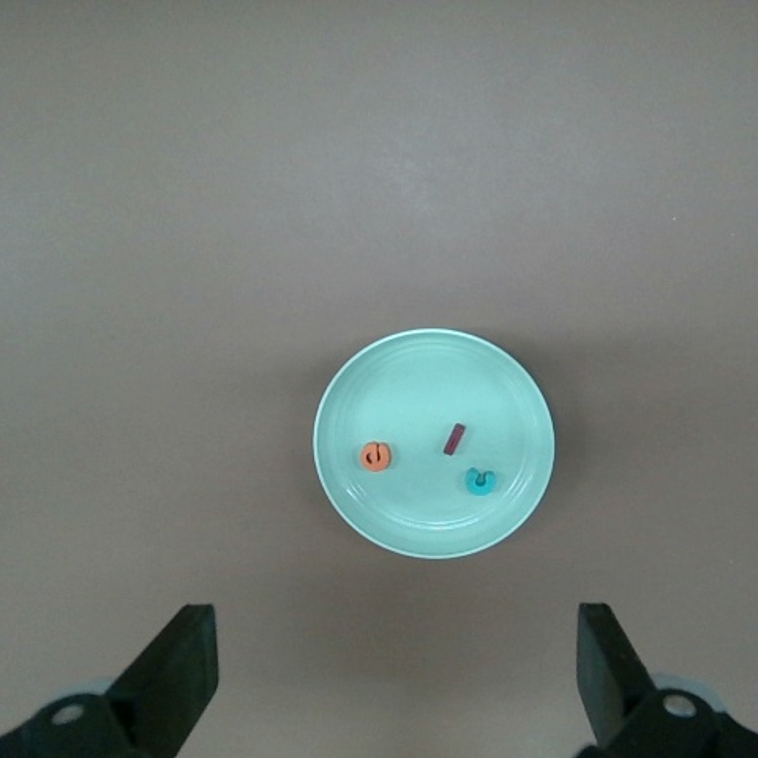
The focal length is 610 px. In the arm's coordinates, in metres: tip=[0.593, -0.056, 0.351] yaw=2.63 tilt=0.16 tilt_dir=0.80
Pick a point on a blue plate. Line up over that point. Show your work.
Blue plate: at (420, 382)
Where the gripper would land: (442, 358)
Gap right in the image ≈ -0.018 m
Gap up in the image ≈ -0.021 m
Image right, in the arm's axes = (cos(yaw), sin(yaw)) = (cos(2.63), sin(2.63)) = (-0.872, 0.490)
Image up, in the arm's axes = (-sin(yaw), cos(yaw)) = (-0.490, -0.872)
Move = gap right × image right + gap up × image up = -0.018 × (-0.872, 0.490) + (-0.021) × (-0.490, -0.872) = (0.026, 0.009) m
Target = tip + move = (0.593, -0.056) + (0.026, 0.009) = (0.619, -0.047) m
Distance to move = √(0.026² + 0.009²) = 0.028 m
Already lined up (within 0.02 m)? 0.028 ≥ 0.02, so no
